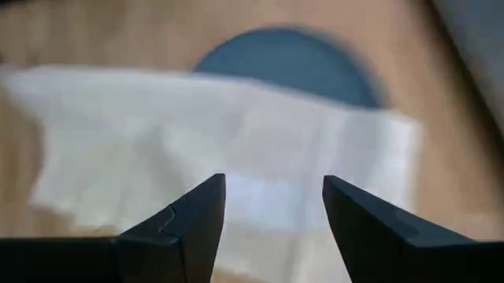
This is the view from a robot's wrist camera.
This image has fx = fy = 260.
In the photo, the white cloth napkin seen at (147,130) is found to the left of the gripper.
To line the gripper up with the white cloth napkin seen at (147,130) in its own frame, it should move 151 mm to the left and 48 mm down.
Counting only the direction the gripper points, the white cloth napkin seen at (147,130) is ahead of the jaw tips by 229 mm.
